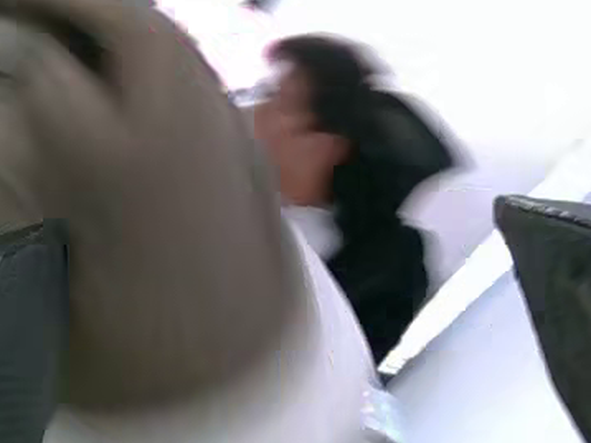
| camera depth of pixel [319, 162] | 35.8 in |
| pixel [307, 149] camera distance | 35.6 in |
| pixel [326, 71] vs pixel [190, 48] depth delta | 30.1 in |
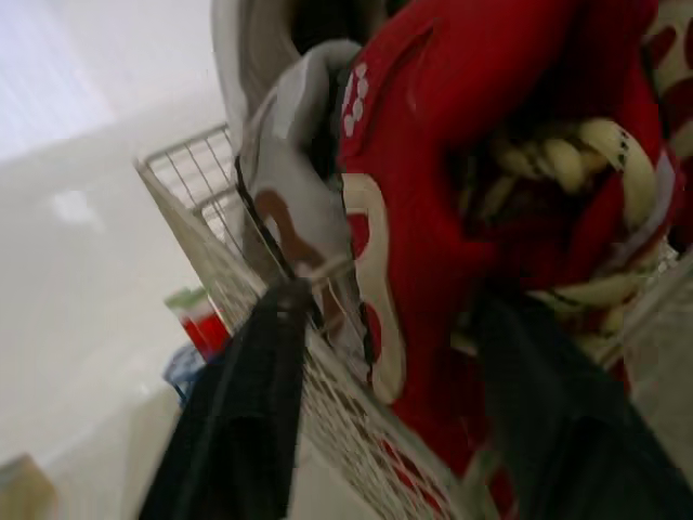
| camera depth of pixel [418, 388] | 4.0 in |
| pixel [362, 185] camera distance | 3.6 in |
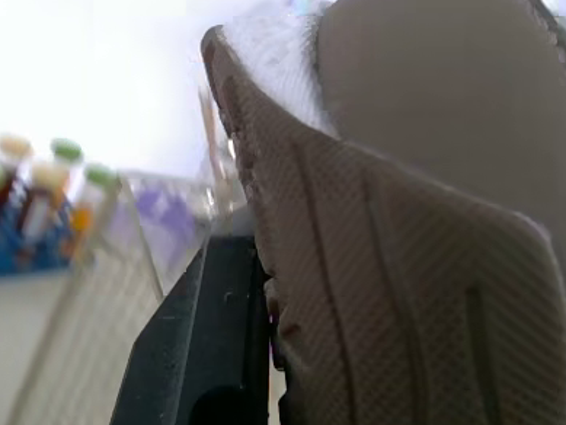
| camera depth of pixel [186, 319] | 2.6 in |
| pixel [258, 106] camera distance | 2.5 in |
